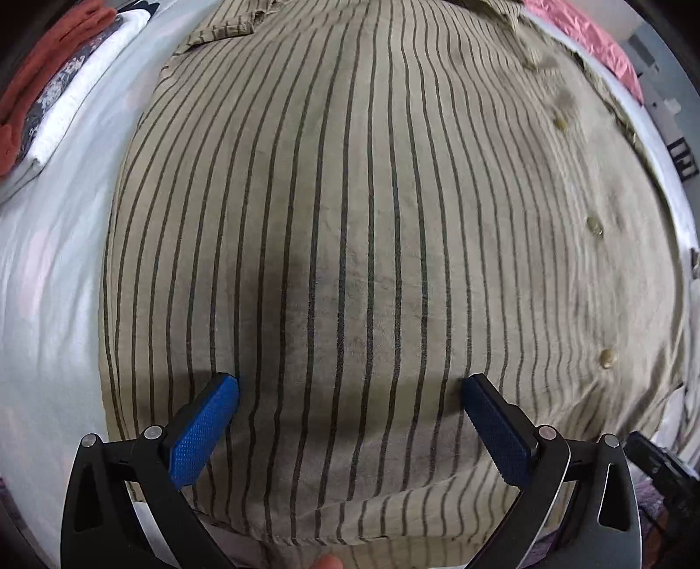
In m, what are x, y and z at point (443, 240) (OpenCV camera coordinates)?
(0.044, -0.025, 0.117)

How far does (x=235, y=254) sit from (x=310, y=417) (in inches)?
3.02

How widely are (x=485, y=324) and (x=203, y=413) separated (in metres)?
0.123

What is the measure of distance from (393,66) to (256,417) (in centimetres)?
21.7

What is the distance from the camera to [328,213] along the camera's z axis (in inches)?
4.45

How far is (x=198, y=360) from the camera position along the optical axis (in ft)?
0.337

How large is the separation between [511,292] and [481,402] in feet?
0.203

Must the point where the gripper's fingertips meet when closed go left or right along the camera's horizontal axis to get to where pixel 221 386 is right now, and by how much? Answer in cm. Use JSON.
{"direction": "left", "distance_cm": 4.8}

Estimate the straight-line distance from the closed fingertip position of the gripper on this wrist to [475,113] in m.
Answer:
0.177

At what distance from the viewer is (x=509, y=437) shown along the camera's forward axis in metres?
0.065

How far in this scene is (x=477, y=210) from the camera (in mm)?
122

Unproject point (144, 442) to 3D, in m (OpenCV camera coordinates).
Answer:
(-0.061, 0.044, 0.055)

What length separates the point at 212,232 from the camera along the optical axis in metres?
0.109

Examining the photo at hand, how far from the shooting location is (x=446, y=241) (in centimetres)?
11.7

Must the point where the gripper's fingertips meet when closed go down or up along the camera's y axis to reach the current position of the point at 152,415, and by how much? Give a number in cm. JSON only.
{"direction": "down", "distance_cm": 2.4}

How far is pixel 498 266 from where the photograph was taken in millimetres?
121

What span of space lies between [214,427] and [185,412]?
0.013 m

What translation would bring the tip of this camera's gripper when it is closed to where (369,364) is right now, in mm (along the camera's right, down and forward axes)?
(9, -7, -24)

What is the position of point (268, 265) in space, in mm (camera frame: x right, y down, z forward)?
(-33, -13, 109)

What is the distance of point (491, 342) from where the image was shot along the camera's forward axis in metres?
0.114

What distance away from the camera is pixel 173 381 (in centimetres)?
10.0
